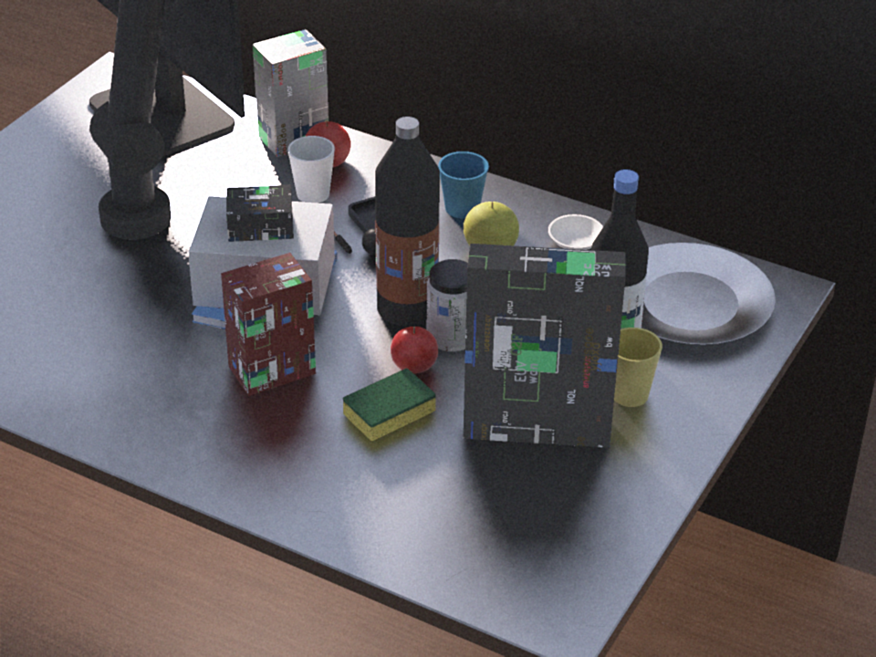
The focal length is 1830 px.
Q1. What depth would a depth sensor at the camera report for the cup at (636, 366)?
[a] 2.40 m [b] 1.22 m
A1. a

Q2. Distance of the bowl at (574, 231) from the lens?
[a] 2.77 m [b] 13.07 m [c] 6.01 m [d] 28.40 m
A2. a

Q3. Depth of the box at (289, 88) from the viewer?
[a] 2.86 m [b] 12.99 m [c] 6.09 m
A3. a

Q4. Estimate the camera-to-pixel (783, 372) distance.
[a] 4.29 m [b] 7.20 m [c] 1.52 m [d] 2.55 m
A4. d

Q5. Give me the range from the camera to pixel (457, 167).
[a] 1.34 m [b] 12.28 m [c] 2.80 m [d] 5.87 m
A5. c

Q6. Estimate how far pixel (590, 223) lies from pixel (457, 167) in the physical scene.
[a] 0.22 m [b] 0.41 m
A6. a

